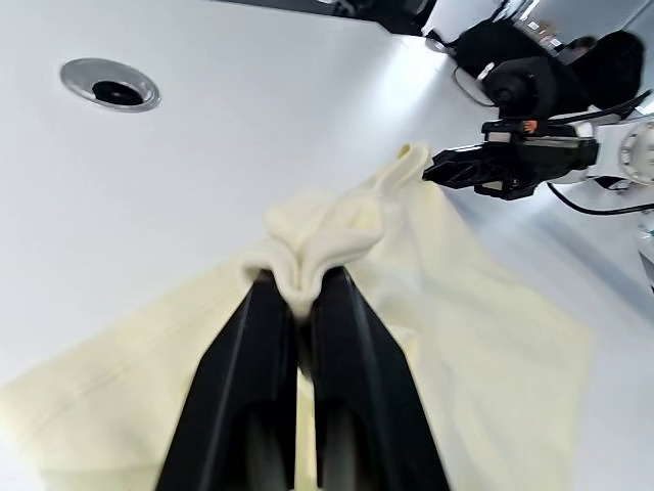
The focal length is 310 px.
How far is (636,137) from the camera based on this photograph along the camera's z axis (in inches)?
11.09

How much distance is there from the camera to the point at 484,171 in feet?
0.997

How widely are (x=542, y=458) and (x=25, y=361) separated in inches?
10.36

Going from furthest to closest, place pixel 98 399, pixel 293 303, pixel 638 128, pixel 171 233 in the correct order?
pixel 638 128 > pixel 171 233 > pixel 98 399 > pixel 293 303

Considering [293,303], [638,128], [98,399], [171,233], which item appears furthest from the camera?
[638,128]

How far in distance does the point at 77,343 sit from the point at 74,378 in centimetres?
1.4

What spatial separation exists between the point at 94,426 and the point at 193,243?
0.094 metres

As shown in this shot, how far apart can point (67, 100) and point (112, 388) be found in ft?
0.606

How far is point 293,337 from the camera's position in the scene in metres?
0.066

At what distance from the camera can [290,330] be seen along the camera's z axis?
6.5cm

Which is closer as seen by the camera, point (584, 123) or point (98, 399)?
point (98, 399)

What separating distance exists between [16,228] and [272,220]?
0.134 m

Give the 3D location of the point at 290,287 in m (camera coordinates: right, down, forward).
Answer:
(-0.008, 0.006, 0.071)

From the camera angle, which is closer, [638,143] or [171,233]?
[171,233]

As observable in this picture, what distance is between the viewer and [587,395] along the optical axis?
23.7 cm

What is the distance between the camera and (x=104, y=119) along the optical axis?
0.649 feet

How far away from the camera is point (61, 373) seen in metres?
0.117

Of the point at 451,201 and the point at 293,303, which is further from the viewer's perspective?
the point at 451,201

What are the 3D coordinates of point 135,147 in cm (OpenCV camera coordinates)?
(-12.0, -7.0, 19.4)

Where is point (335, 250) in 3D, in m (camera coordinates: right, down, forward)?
(0.002, -0.003, 0.080)

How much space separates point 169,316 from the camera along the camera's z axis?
0.146 m

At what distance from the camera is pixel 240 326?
0.063m

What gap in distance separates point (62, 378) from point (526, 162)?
364mm
